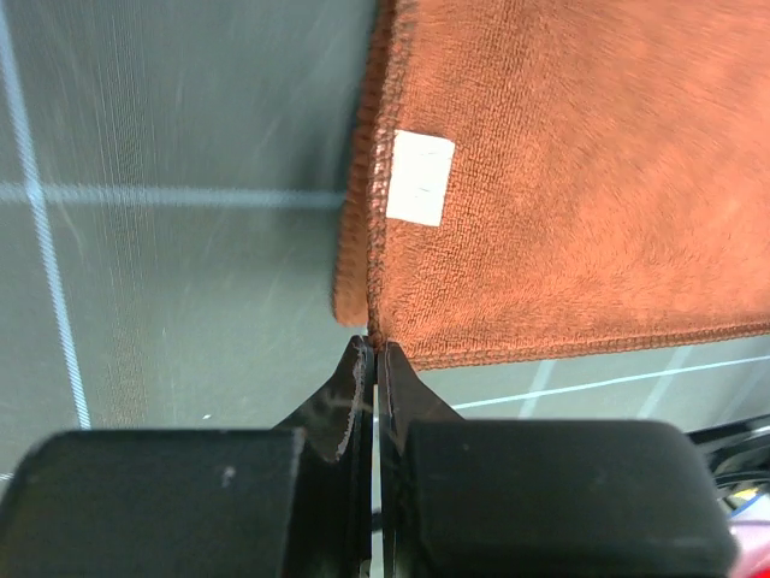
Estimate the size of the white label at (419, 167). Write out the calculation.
Real size: about 2.5 cm
Edge pixels: (409, 220), (426, 135)
Size in pixels = sqrt((426 - 409)^2 + (220 - 135)^2) = 87 px
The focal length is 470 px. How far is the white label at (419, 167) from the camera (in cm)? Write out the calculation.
Depth = focal length * real size / size in pixels = 470 * 2.5 / 87 = 13.5 cm
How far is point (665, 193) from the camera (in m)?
0.181
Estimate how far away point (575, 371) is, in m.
0.256
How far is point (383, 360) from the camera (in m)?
0.122
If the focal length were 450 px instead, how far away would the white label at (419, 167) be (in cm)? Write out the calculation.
Depth = focal length * real size / size in pixels = 450 * 2.5 / 87 = 12.9 cm
